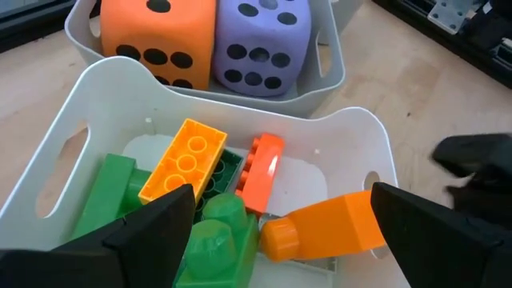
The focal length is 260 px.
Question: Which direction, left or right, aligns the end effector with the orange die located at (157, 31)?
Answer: Left, no doubt.

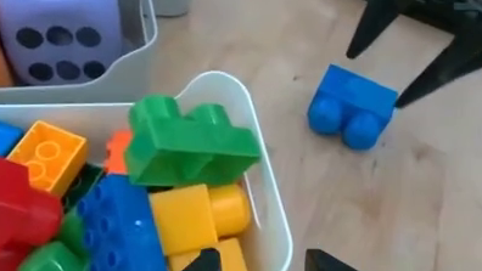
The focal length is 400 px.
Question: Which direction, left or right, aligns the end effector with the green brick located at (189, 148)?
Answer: Left, no doubt.

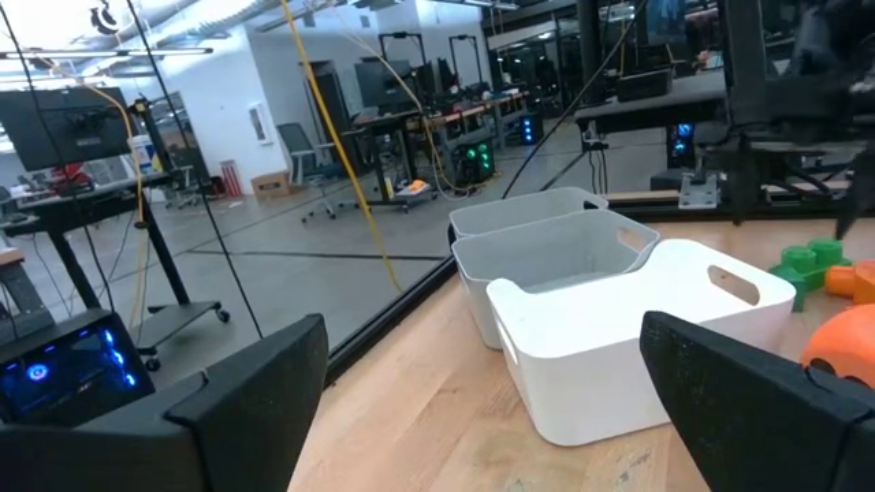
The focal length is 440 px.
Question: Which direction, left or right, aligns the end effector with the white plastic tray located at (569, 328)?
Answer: Right, no doubt.

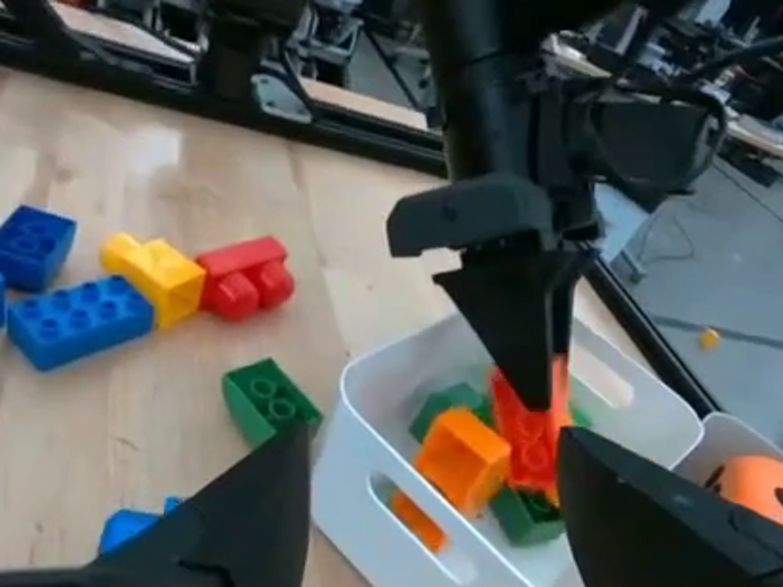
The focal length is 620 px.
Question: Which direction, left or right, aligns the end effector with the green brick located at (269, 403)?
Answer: Left, no doubt.

